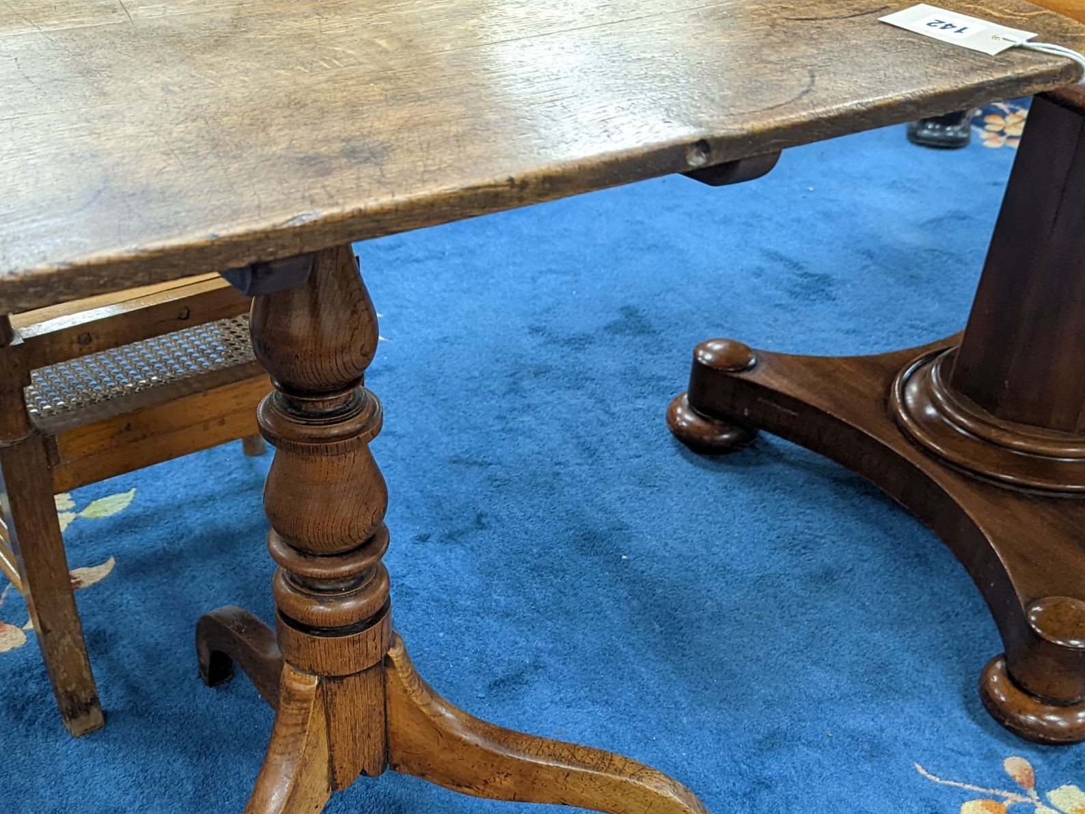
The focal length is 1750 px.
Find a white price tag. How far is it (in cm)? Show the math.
Position in the image: (958, 29)
Edge pixels: (885, 18), (1032, 37)
Span in pixels = sqrt((1032 - 885)**2 + (37 - 18)**2) = 148 px
Physical span ~ 8.1 cm
Distance from the camera = focal length * physical span / span in pixels = 1750 * 8.1 / 148 = 95.8 cm
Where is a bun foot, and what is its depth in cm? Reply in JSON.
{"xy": [1042, 709], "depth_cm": 139.5}
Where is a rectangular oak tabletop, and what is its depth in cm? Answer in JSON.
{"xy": [233, 82], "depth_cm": 90.4}
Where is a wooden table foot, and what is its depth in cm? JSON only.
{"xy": [333, 693], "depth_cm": 118.2}
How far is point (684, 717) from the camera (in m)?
1.433
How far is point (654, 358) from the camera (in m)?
1.935
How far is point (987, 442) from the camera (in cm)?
156.9
